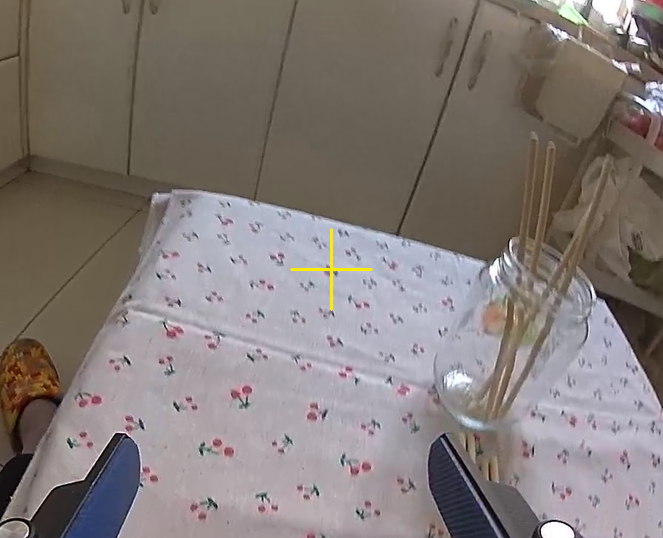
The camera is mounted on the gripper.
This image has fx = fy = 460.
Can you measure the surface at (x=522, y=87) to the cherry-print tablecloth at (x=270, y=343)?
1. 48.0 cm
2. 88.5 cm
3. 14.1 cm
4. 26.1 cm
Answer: 2
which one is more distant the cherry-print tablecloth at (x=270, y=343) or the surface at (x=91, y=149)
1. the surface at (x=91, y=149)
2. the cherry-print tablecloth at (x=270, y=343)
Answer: 1
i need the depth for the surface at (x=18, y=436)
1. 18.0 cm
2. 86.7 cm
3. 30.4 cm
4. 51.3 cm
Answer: 4
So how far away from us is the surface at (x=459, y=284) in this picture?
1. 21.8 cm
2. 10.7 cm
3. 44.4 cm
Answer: 3
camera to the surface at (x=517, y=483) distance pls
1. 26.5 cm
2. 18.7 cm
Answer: 1
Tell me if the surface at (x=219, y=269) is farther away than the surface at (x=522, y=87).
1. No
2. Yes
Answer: 1
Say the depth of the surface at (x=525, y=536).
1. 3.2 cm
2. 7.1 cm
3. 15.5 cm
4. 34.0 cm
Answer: 2
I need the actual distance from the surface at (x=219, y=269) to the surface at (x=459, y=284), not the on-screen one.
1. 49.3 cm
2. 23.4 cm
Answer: 2
